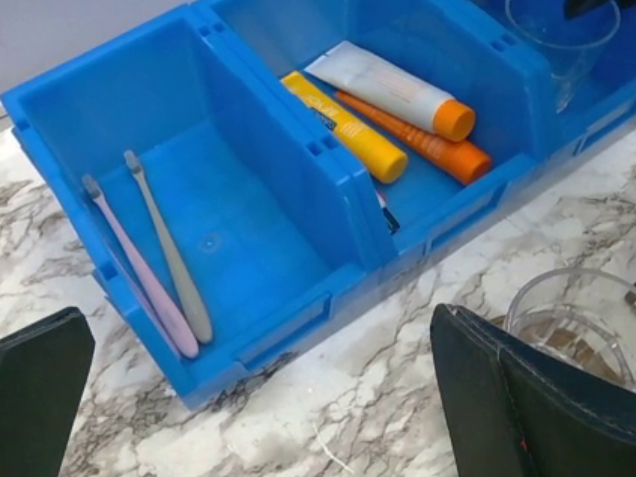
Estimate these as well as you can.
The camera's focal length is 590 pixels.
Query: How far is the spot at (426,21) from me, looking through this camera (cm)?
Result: 44.9 cm.
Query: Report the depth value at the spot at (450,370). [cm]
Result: 13.7 cm.
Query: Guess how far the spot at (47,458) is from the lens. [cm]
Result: 11.8 cm.
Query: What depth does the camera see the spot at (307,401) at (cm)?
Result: 39.5 cm.
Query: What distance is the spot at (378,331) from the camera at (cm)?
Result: 42.1 cm.
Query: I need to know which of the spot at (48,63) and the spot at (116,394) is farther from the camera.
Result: The spot at (48,63).
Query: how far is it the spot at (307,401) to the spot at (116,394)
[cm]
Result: 13.2 cm.
